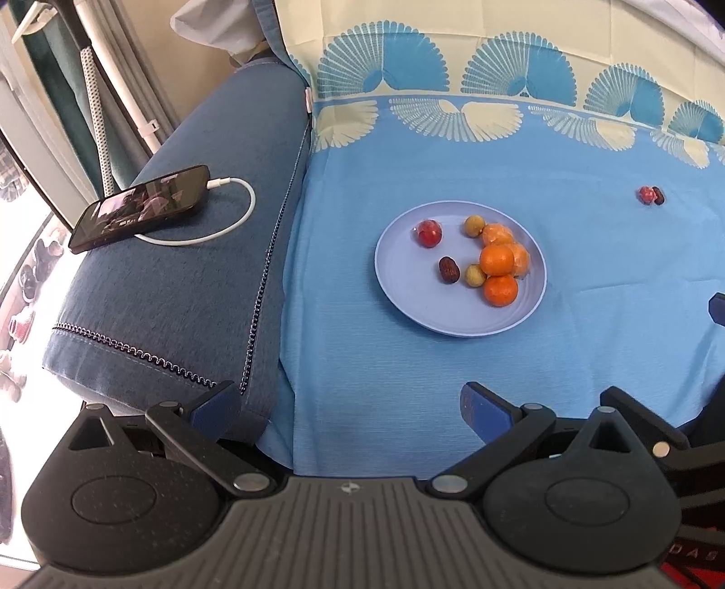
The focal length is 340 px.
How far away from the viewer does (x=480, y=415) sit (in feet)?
0.38

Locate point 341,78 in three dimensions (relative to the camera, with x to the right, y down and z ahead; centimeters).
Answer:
(-2.2, -44.7, 56.2)

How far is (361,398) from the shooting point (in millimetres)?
314

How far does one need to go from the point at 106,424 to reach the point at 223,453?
0.04m

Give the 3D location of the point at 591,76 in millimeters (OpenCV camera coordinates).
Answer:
(528, -501, 474)

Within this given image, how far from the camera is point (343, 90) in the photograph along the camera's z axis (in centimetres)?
58.0

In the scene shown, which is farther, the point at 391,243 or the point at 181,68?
the point at 181,68

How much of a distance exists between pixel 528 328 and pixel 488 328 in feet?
0.15

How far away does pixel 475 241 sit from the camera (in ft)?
1.30

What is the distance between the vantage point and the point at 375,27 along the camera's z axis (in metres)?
0.49

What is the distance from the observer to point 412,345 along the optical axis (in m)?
0.34

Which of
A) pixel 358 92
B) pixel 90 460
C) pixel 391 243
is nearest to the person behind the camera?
pixel 90 460

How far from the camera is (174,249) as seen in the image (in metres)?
0.26

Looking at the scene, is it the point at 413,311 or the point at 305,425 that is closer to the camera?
the point at 305,425

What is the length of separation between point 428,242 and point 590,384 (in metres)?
0.25

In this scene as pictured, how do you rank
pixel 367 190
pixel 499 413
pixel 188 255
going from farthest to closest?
1. pixel 367 190
2. pixel 188 255
3. pixel 499 413

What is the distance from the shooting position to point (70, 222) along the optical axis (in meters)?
0.75

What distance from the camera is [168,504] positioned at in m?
0.05

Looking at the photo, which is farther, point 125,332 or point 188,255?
point 188,255

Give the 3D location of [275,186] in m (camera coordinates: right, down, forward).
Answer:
(-0.103, -0.155, 0.421)

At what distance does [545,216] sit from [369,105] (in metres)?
0.42

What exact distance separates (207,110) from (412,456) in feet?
1.76

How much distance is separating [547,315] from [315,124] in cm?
54.1
